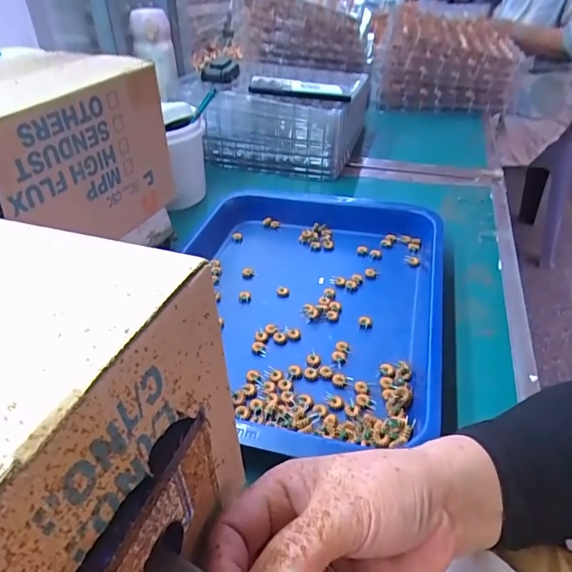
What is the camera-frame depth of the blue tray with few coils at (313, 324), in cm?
49.5
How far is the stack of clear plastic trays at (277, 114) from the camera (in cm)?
77.4
